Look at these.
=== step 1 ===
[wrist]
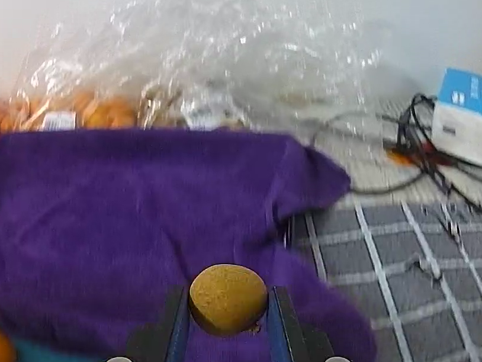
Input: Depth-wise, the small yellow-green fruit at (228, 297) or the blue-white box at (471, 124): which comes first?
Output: small yellow-green fruit
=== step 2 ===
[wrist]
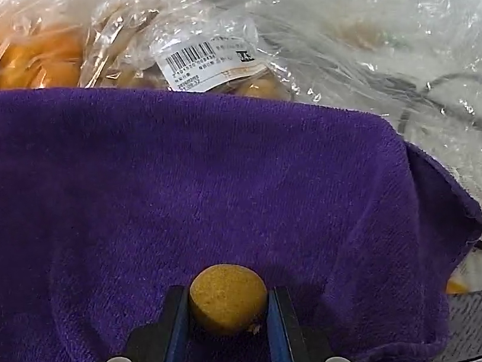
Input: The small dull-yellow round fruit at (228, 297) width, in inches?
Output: 0.9
